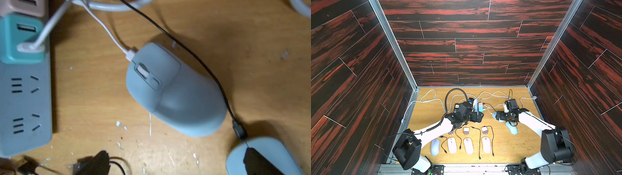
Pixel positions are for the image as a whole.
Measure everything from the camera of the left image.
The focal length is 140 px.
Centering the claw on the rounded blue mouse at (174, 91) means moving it 0.0 cm right and 2.2 cm up.
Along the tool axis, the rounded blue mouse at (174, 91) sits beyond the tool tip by 4.2 cm.
